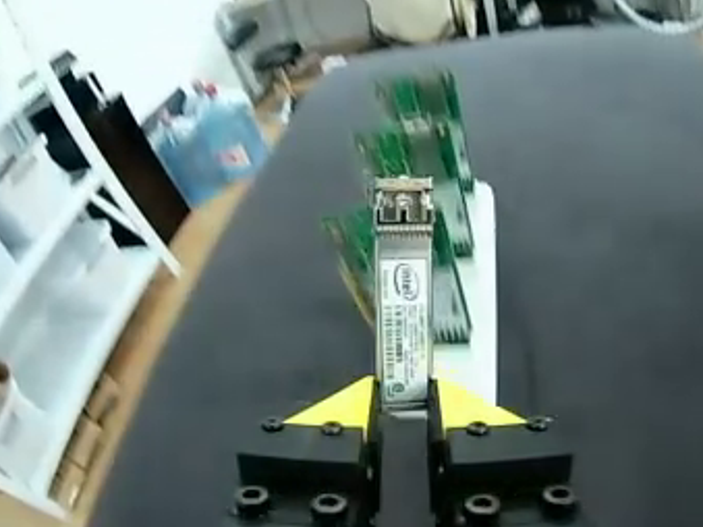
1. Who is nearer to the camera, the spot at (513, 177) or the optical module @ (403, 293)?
Comparing the spot at (513, 177) with the optical module @ (403, 293), the nearer to the camera is the optical module @ (403, 293).
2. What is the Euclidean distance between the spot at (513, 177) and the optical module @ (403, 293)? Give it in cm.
The vector from the spot at (513, 177) to the optical module @ (403, 293) has a length of 35.0 cm.
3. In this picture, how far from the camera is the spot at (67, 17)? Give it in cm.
In this image, the depth of the spot at (67, 17) is roughly 152.3 cm.
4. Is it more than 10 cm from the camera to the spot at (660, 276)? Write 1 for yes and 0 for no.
1
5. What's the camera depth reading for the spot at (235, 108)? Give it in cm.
The spot at (235, 108) lies at roughly 193.0 cm from the camera.
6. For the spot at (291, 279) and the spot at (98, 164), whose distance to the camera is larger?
Measured from the camera, the farther of the spot at (291, 279) and the spot at (98, 164) is the spot at (98, 164).
